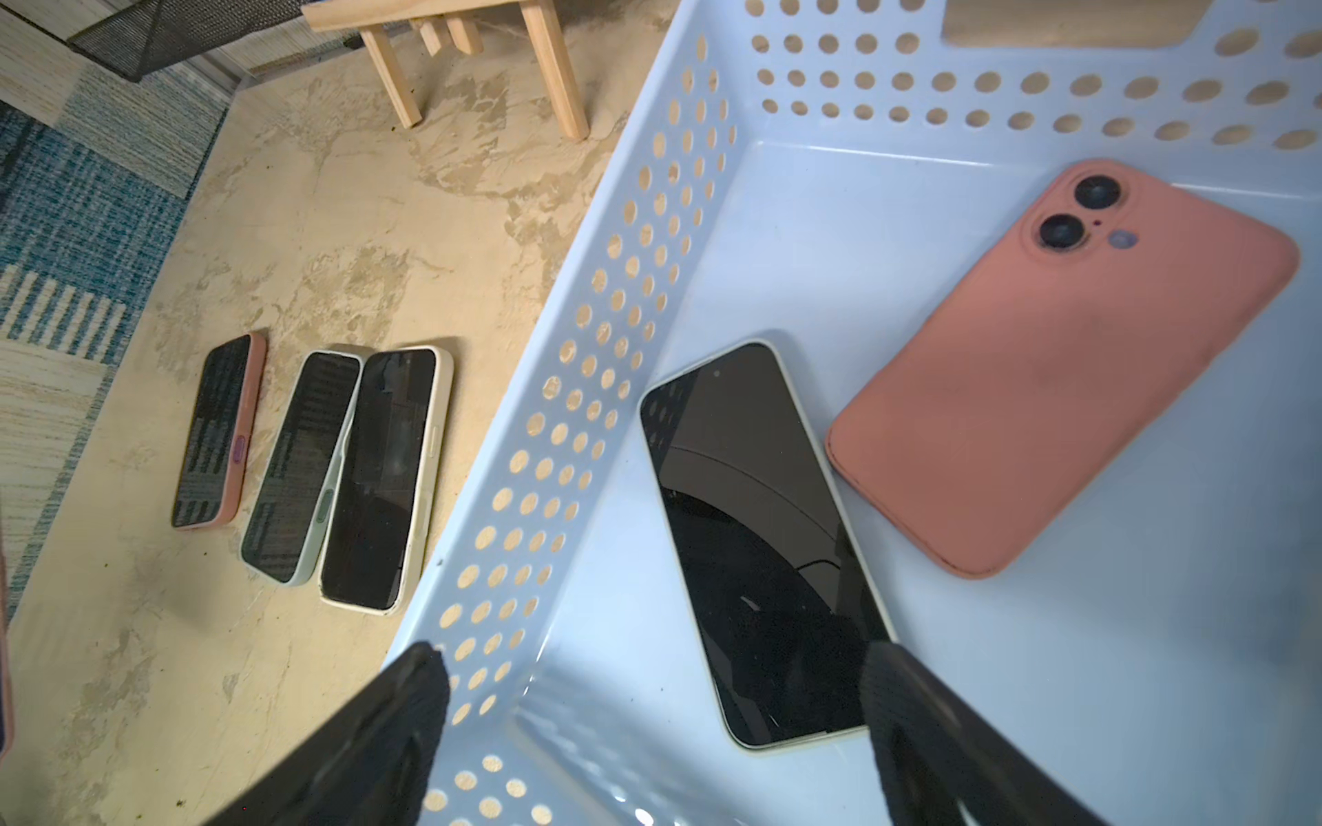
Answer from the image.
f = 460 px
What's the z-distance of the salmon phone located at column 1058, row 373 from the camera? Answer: 16.9 centimetres.
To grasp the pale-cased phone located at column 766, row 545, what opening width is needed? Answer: 7.0 centimetres.
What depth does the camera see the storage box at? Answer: 20.0 centimetres.
